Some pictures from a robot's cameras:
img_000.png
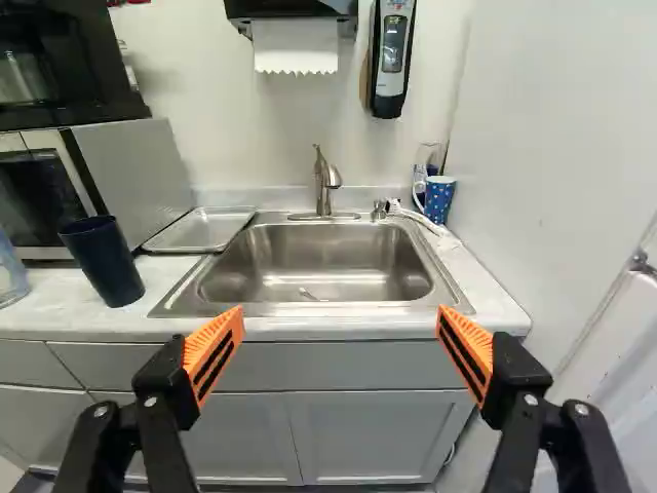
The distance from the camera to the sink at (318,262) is 830 mm.
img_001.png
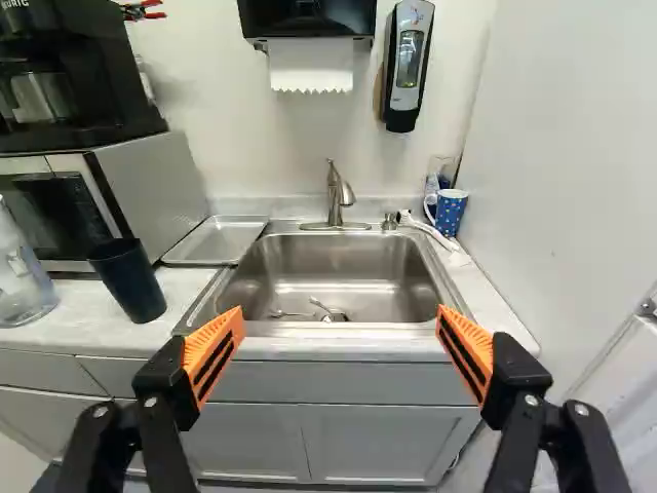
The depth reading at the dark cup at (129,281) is 436 mm.
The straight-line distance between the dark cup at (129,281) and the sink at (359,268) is 604 mm.
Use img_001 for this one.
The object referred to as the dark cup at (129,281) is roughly 175 mm long.
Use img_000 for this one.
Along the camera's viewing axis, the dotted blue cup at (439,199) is 713 mm out.
